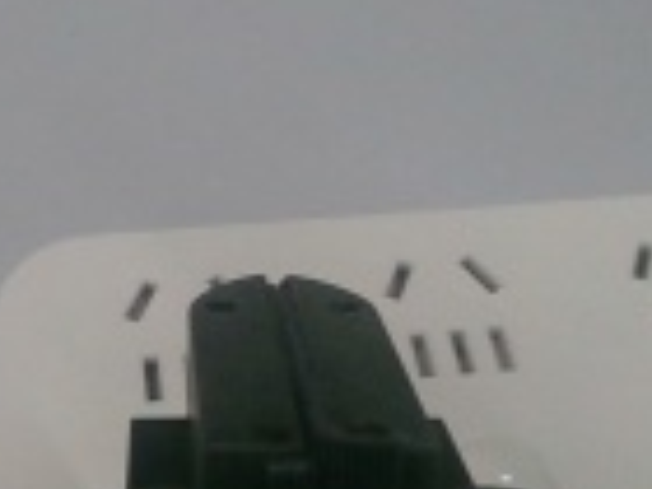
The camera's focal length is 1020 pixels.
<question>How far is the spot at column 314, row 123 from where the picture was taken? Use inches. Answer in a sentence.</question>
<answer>In camera coordinates, the spot at column 314, row 123 has a depth of 9.0 in.</answer>
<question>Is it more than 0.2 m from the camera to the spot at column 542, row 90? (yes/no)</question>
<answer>yes</answer>
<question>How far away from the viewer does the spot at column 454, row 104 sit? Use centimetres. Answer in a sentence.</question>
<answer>The spot at column 454, row 104 appears at a camera distance of 23.9 cm.</answer>
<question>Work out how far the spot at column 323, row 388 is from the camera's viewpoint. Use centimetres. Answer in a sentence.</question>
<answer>Along the camera's viewing axis, the spot at column 323, row 388 is 8.5 cm out.</answer>
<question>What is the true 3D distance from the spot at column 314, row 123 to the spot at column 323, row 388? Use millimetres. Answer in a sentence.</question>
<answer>Measured point to point, the spot at column 314, row 123 and the spot at column 323, row 388 are 150 mm apart.</answer>
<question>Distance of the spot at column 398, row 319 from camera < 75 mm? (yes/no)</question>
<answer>no</answer>
